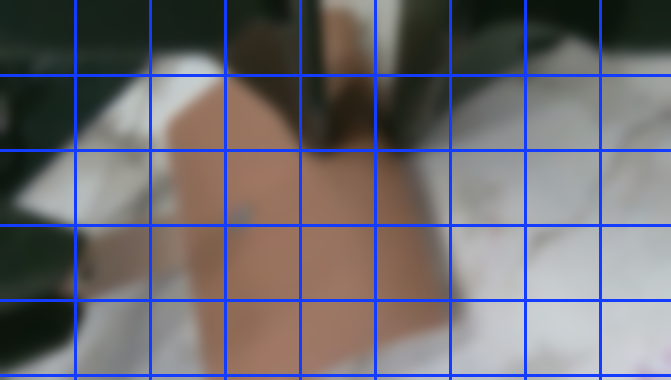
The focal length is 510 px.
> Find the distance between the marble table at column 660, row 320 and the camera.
4.3in
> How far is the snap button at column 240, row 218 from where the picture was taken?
6.1in
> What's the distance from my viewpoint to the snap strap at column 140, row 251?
6.4in
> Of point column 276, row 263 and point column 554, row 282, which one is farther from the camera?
point column 276, row 263
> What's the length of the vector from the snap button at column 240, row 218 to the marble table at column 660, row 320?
4.4in
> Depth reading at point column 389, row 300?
4.9in
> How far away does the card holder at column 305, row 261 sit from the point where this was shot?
5.5in
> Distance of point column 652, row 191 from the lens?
4.6in
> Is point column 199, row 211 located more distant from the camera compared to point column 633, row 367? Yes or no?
yes
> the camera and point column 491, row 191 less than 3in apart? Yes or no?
no
